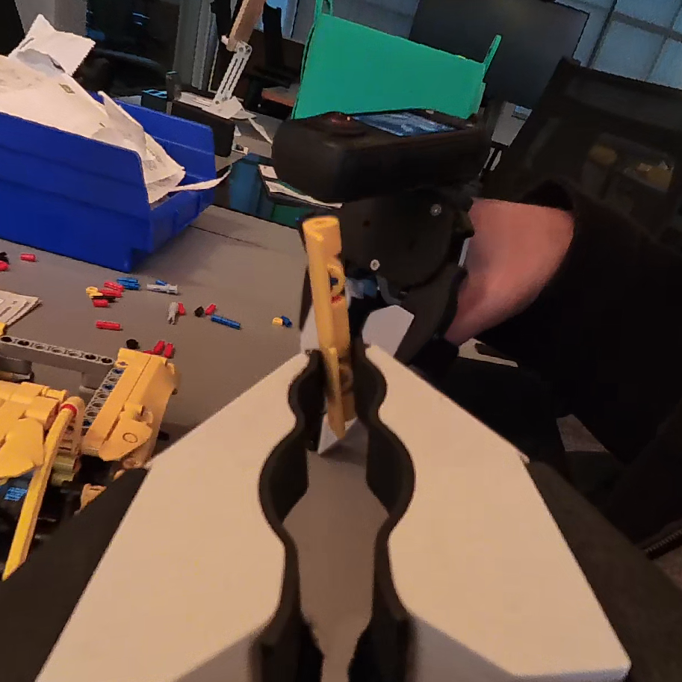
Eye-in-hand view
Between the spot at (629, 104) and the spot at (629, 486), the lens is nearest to the spot at (629, 486).
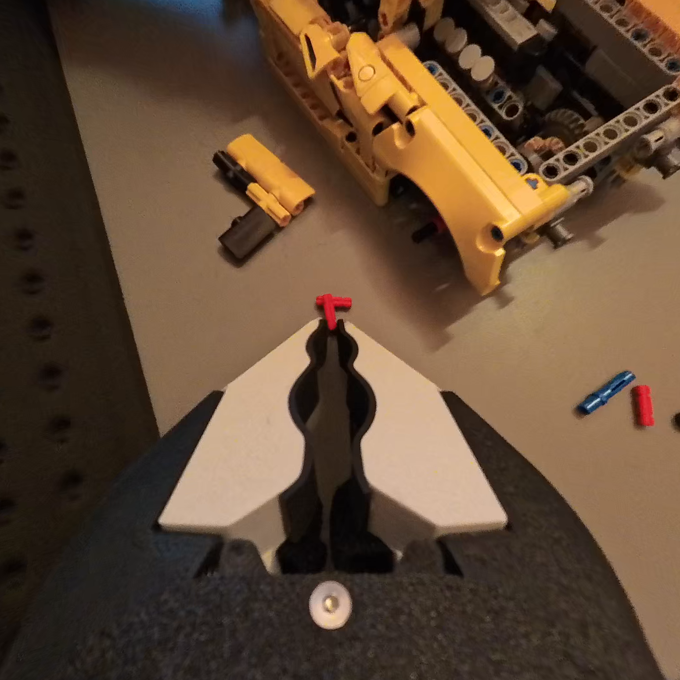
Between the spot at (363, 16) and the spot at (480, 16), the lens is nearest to the spot at (480, 16).
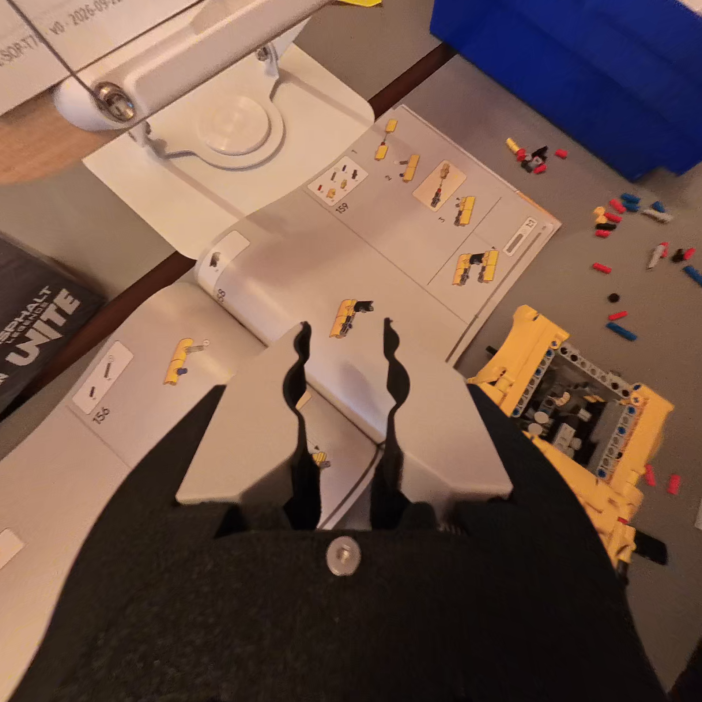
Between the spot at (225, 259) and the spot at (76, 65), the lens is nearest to the spot at (76, 65).
